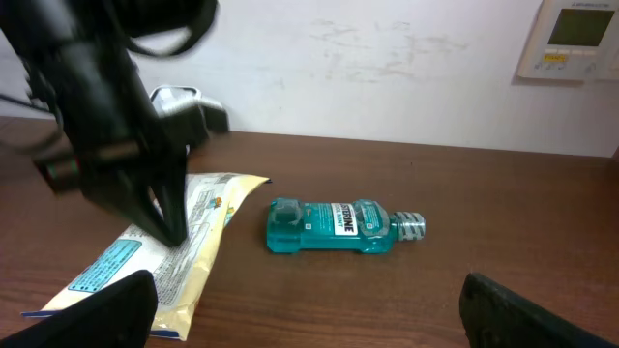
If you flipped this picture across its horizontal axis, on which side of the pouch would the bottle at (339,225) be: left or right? Right
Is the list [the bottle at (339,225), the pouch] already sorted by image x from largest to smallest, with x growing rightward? Yes
